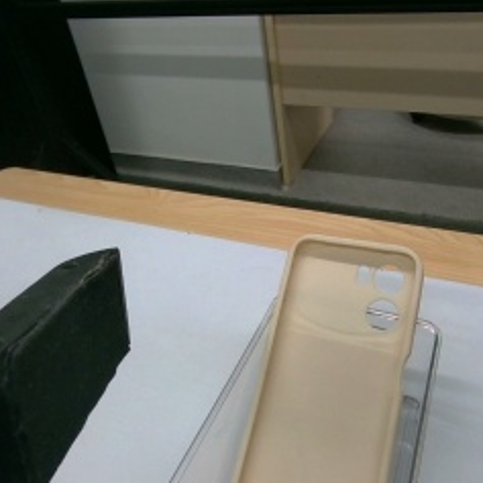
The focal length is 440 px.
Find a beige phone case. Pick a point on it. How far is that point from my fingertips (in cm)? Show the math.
Where the fingertips would meet: pixel (319, 271), depth ≈ 11.2 cm
Beige phone case: pixel (323, 428), depth ≈ 23.9 cm
Ahead = object depth − fingertip depth = 23.9 − 11.2 = 12.7 cm
Right of the fingertips ≈ 1.3 cm
Down from the fingertips ≈ 9.5 cm
Straight-line distance = √(ahead² + right² + down²) = √(12.7² + 1.3² + 9.5²) = 15.9 cm
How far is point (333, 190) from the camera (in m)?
1.66
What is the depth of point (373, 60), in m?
1.30
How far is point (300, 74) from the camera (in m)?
1.42
